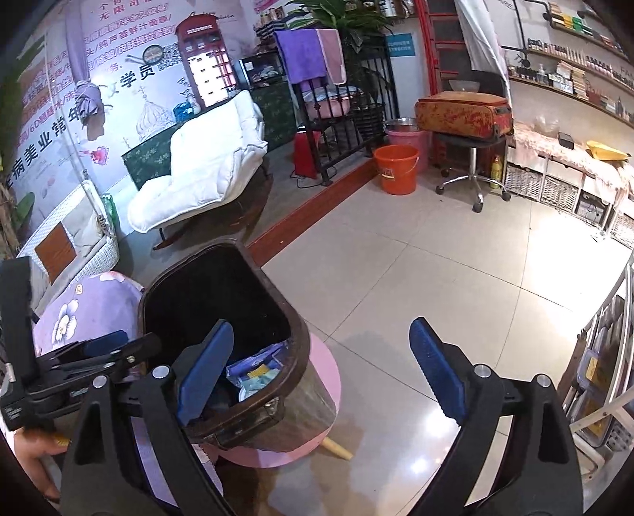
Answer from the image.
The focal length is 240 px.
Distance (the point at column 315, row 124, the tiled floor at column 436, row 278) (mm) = 1061
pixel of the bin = column 293, row 329
